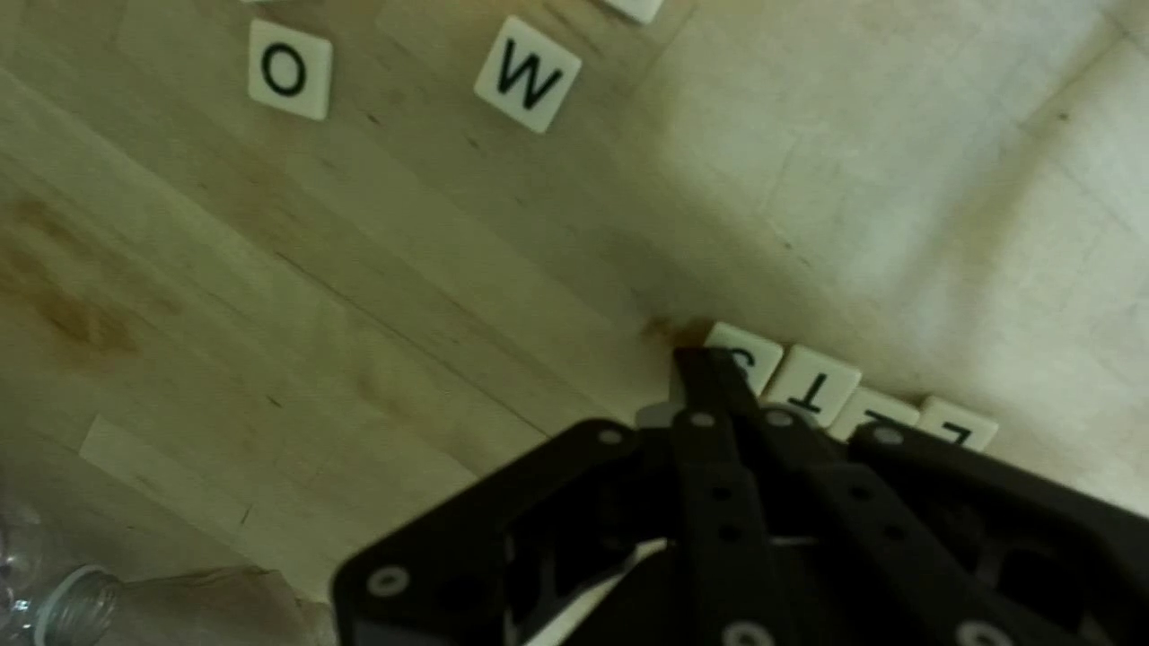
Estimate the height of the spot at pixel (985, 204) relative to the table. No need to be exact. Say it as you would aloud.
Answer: zero millimetres
